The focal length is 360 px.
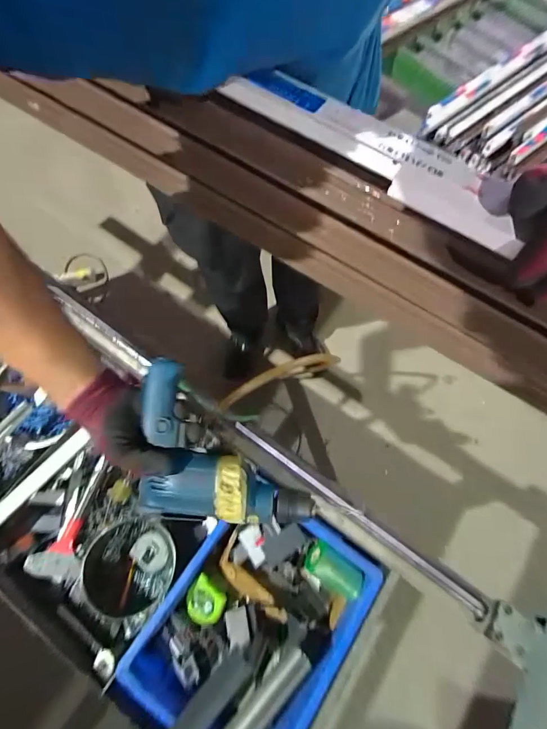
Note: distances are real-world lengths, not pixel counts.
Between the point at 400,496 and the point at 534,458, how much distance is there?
465 millimetres

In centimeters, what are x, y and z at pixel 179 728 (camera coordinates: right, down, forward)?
(-13.1, 50.9, 49.9)

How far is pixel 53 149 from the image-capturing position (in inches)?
55.07

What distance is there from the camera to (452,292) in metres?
0.385

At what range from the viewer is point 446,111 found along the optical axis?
1.317m

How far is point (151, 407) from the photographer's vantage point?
422 millimetres

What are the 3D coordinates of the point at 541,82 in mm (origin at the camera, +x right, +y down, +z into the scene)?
(949, -999, 1265)

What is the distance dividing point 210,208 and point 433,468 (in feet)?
3.649

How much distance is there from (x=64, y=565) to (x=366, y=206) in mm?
745

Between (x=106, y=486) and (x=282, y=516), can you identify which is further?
(x=106, y=486)

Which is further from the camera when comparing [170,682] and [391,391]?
[391,391]

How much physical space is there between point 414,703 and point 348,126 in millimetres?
1432

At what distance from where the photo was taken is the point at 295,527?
0.626 meters

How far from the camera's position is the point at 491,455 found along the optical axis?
3.997 ft

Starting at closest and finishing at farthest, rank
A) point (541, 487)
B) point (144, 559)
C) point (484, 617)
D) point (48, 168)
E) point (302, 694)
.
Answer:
point (484, 617), point (302, 694), point (144, 559), point (541, 487), point (48, 168)

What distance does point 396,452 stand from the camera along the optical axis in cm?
124.2

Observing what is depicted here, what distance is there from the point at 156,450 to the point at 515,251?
1.243 feet

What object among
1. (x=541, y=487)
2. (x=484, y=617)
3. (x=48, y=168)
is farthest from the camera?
(x=48, y=168)

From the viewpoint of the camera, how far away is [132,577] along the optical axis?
61.8 centimetres

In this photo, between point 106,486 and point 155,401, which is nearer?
point 155,401

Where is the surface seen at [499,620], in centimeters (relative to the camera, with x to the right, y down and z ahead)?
(28.4, 32.1, 44.8)

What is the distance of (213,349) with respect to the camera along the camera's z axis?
4.902 ft

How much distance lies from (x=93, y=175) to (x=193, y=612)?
5.425 ft
